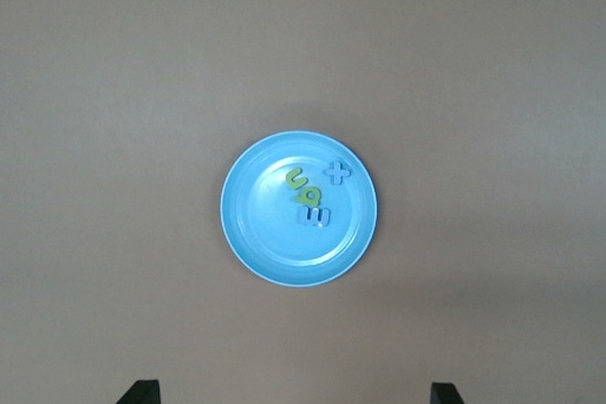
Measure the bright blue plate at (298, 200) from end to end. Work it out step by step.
Real size ≈ 19.9 cm
Endpoints: (298, 131), (298, 286)
Apparent size = 286 - 131 = 155 px
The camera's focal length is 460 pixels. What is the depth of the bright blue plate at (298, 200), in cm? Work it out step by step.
Distance from the camera = focal length · real size / apparent size = 460 · 19.9 / 155 = 59.1 cm
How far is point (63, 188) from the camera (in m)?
0.61
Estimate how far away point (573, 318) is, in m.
0.62
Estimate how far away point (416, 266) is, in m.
0.62
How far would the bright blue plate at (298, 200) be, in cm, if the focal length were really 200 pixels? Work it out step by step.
Distance from the camera = focal length · real size / apparent size = 200 · 19.9 / 155 = 25.7 cm
